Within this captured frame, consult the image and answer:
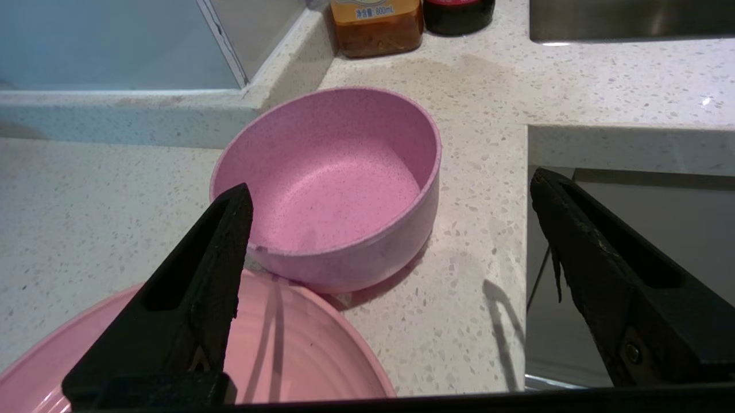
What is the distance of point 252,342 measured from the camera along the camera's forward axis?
0.581 feet

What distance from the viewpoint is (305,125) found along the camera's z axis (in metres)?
0.23

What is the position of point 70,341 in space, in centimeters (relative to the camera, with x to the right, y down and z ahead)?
(-14.3, 6.4, 17.7)

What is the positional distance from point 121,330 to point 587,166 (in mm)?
277

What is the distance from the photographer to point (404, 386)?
0.16 m

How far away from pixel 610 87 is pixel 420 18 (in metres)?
0.16

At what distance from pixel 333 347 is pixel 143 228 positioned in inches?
6.75

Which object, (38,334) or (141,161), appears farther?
(141,161)

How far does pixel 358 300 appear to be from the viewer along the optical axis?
0.19m

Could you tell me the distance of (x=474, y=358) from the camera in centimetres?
16.2

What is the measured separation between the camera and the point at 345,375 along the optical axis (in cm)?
15.5

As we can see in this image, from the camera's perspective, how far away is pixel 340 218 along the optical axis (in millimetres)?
218

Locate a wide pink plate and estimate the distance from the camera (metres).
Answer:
[287, 355], 0.170 metres

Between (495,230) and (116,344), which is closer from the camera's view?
(116,344)

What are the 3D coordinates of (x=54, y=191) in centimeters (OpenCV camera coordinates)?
(-25.1, -1.4, 29.4)

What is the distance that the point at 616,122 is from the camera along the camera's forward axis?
0.23 metres

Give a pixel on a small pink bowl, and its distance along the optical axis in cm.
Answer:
(328, 183), 23.5 cm

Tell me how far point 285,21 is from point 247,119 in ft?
0.30

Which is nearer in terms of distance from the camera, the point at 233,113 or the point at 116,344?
the point at 116,344
